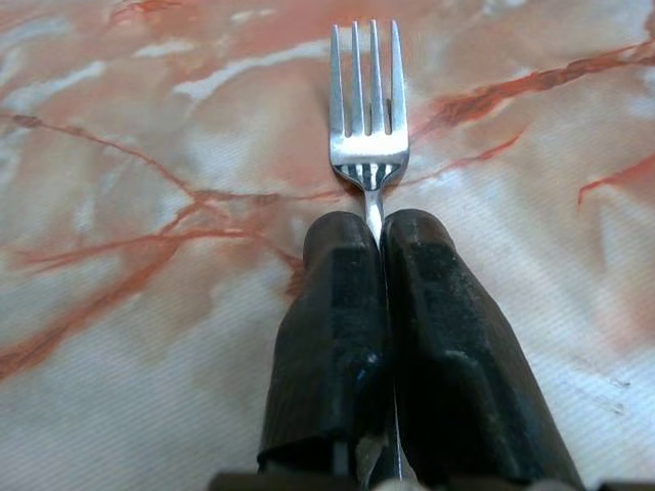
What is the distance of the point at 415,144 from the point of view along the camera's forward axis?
0.126 m

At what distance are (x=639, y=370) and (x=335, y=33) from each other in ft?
0.431

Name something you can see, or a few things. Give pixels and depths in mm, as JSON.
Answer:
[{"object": "silver fork", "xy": [368, 132], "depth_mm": 130}]

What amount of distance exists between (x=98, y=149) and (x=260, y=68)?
6.2cm

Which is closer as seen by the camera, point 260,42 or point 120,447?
point 120,447

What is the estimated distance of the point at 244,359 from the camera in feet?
0.321

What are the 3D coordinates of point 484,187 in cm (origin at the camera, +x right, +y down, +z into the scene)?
(4.3, -1.6, 11.5)

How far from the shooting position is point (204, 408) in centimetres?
9.4

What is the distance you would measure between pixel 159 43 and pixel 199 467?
152 mm

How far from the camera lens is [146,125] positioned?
0.460 feet

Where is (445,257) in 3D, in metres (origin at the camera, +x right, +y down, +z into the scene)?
(0.025, 0.003, 0.089)

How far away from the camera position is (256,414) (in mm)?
92

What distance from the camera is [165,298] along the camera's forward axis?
0.355 ft

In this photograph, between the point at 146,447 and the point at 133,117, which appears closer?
the point at 146,447

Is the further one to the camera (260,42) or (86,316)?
(260,42)

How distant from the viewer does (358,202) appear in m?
0.120

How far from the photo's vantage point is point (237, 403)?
0.093 meters

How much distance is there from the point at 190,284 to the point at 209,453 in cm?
4.1
